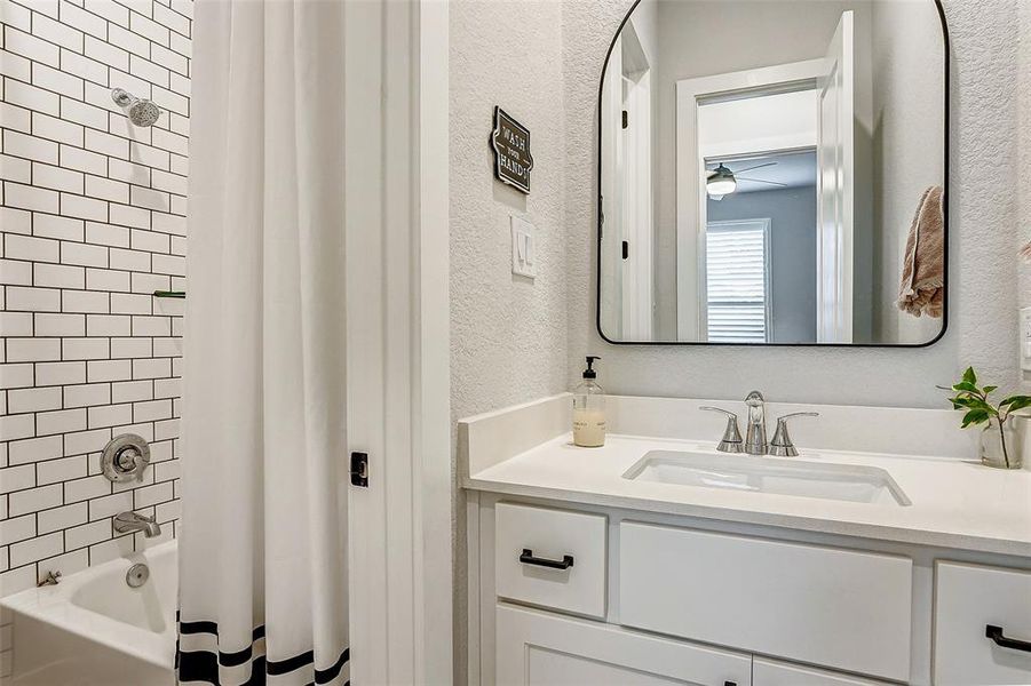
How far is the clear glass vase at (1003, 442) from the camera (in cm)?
117.9
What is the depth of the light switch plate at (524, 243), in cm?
132.5
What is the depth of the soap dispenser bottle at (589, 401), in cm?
139.0
